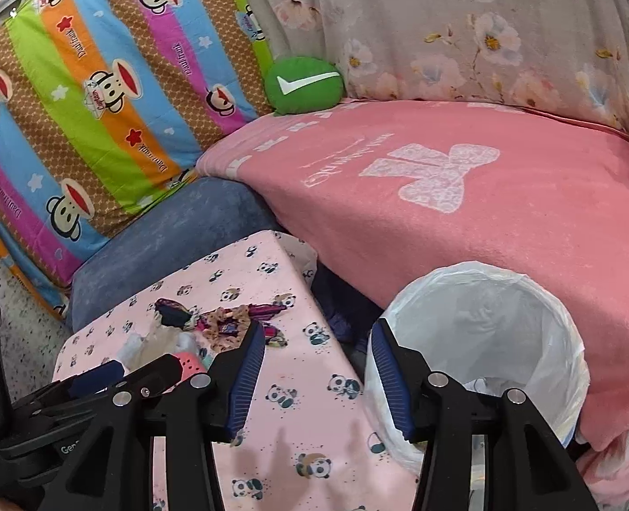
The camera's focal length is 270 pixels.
Along the camera's viewing axis, the spot at (298, 400) is 11 inches out.
Of the spot at (517, 100) and the spot at (250, 101), the one sitting further away is the spot at (250, 101).
Relative to the camera, the spot at (344, 376) sits at a depth of 11 inches.
The spot at (479, 304) lies at roughly 13 inches from the camera.
